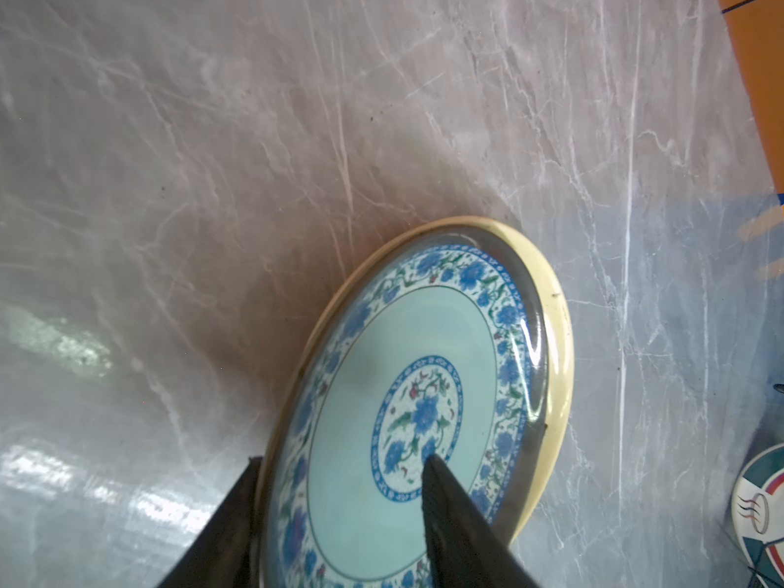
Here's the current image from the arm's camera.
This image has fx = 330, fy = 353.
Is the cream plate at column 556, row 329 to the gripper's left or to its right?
Right
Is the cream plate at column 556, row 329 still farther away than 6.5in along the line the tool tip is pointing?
No
